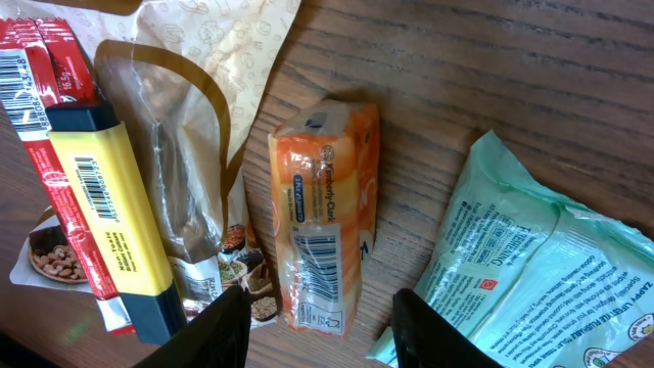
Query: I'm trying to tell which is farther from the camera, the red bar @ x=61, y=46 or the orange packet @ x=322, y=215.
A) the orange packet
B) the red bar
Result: B
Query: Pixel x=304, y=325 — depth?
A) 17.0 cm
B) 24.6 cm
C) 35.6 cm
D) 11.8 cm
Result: D
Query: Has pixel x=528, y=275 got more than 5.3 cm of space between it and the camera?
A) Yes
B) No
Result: A
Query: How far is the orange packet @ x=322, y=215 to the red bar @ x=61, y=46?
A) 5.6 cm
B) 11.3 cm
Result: B
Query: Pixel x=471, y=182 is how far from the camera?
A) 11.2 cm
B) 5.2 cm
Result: A
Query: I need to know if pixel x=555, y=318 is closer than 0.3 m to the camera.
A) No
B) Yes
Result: B
